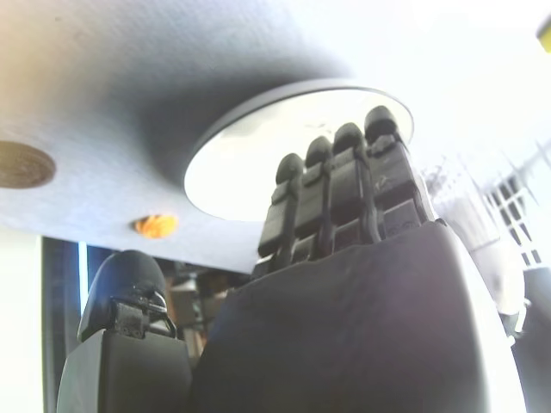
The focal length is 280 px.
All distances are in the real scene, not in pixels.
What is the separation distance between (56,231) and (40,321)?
0.28m

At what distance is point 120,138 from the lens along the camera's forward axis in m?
0.19

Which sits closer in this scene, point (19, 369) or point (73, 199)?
point (73, 199)

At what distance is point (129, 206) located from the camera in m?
0.27

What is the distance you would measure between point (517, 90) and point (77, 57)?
35.4 centimetres

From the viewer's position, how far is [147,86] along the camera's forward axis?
0.518ft

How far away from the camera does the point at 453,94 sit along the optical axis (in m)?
0.25

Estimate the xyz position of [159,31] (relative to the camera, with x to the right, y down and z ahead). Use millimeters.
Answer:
(-64, -89, 133)

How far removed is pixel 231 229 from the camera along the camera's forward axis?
0.41 meters

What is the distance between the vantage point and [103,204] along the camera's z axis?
0.26 m

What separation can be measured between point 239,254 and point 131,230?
9.93 inches

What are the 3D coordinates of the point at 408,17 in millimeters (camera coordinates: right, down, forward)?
(67, -120, 166)

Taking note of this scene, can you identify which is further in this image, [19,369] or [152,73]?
[19,369]

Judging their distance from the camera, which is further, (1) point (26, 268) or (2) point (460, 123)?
(1) point (26, 268)

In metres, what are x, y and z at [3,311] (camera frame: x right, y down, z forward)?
(-0.442, 0.140, 0.417)

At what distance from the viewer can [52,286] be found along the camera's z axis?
47.0cm

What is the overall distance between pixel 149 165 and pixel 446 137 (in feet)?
1.00

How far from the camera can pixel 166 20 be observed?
0.13 meters

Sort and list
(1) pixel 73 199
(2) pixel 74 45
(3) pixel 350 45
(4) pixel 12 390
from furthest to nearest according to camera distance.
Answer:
(4) pixel 12 390 → (1) pixel 73 199 → (3) pixel 350 45 → (2) pixel 74 45

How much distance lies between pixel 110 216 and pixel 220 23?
22.5 cm

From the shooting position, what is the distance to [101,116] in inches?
6.56

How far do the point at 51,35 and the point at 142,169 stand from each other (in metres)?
0.12

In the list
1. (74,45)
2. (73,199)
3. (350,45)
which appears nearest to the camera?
(74,45)
